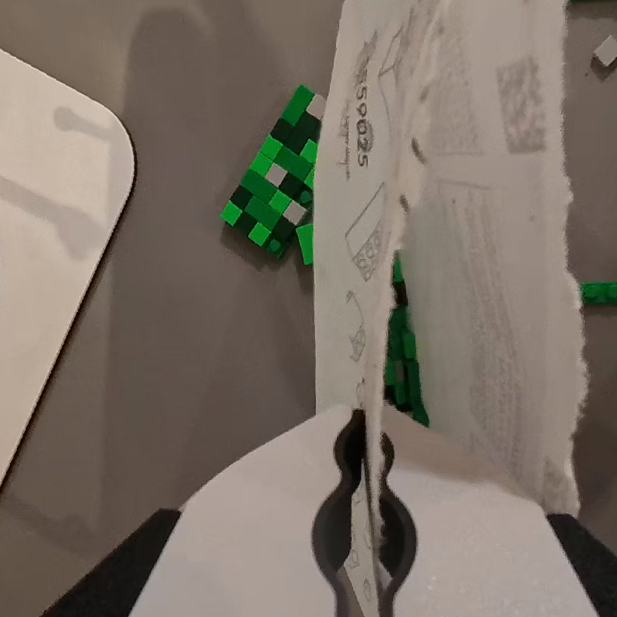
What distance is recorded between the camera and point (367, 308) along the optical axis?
0.12 meters

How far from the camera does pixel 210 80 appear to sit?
314mm

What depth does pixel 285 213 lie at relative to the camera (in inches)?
11.34

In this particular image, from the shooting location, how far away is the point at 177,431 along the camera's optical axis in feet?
0.98

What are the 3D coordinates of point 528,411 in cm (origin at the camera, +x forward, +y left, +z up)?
(10.2, -3.8, -1.8)

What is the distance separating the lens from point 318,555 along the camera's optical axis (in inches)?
3.31

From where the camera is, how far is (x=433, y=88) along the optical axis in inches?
4.08

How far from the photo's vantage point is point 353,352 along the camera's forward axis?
0.464 feet

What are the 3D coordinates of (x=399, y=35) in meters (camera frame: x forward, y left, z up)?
(0.116, -0.016, 0.042)

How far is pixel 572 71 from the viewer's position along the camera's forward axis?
0.27 meters

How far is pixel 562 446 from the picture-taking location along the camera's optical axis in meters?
0.10
